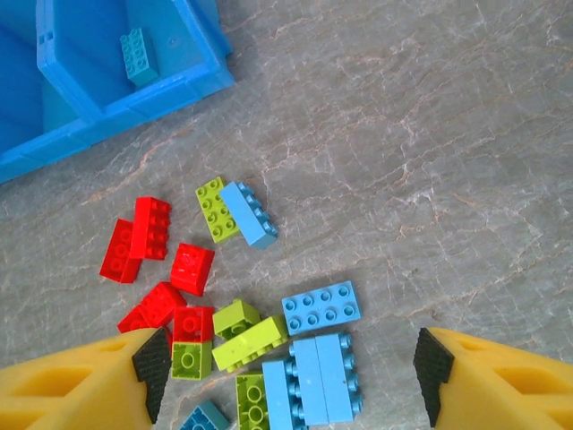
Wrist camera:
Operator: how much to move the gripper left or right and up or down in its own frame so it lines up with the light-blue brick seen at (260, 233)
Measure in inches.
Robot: left: 1.1 in, then down: 3.3 in
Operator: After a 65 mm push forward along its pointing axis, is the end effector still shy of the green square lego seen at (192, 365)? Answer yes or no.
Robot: yes
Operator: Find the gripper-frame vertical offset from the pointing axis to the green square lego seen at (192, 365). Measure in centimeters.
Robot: down: 19.3 cm
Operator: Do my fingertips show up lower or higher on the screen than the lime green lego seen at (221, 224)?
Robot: lower
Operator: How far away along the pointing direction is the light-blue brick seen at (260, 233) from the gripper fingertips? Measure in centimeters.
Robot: 20.7 cm
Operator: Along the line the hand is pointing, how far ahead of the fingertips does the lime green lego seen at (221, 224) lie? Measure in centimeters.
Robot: 24.4 cm
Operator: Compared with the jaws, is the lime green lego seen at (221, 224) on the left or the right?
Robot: left
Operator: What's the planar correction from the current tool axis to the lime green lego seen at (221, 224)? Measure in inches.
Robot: left: 2.7 in, then down: 3.7 in
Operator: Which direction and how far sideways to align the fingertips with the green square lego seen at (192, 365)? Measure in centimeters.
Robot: left: 9.0 cm
